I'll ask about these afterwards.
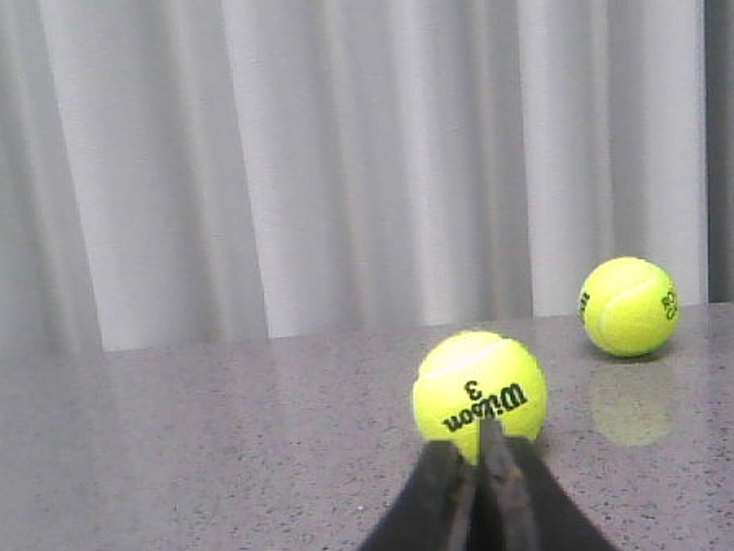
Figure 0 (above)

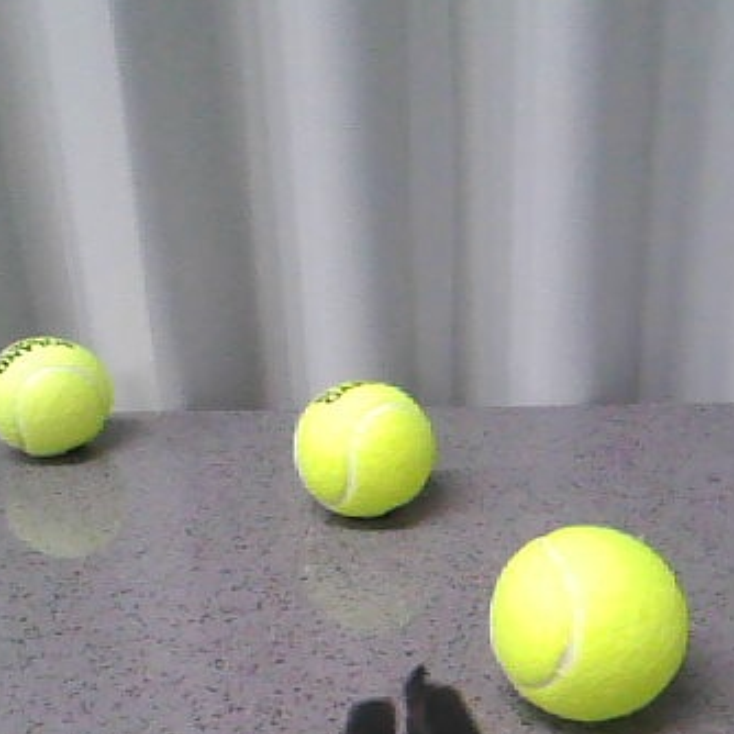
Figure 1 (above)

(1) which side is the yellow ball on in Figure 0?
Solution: right
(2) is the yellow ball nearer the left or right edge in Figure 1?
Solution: right
